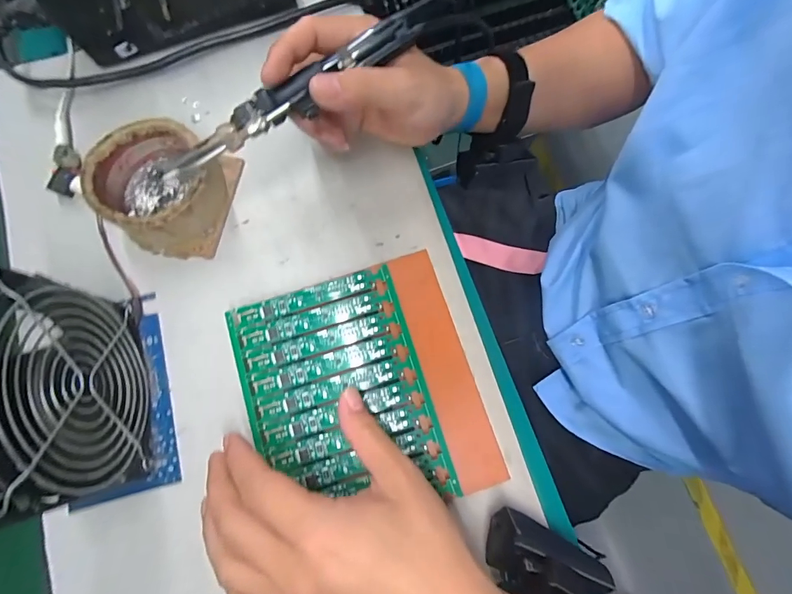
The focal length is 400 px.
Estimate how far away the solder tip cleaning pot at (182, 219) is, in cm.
30.1
